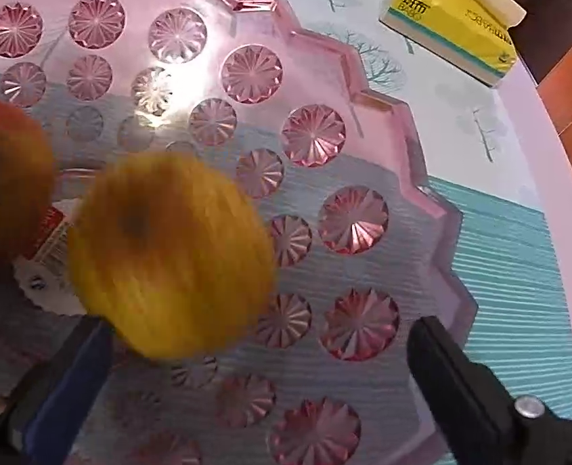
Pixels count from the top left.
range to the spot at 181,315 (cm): 11.1
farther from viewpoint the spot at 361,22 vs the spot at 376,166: spot at 361,22
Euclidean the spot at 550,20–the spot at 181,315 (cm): 317.9
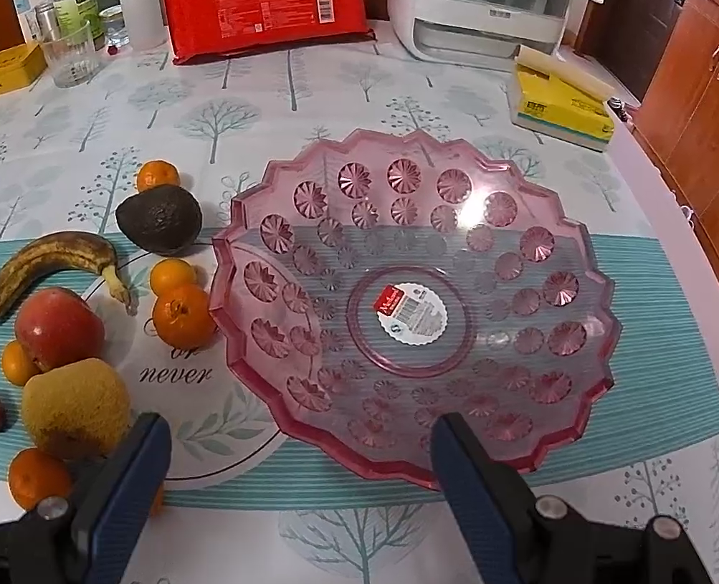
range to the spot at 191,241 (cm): 31.9
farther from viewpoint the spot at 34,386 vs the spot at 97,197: spot at 97,197
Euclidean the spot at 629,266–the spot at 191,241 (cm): 41.7
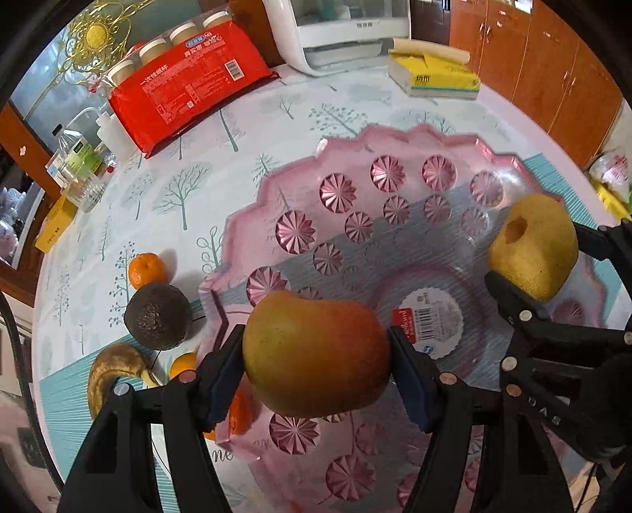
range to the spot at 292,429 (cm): 10.7
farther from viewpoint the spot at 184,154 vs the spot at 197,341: spot at 184,154
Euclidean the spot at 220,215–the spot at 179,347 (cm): 13.8
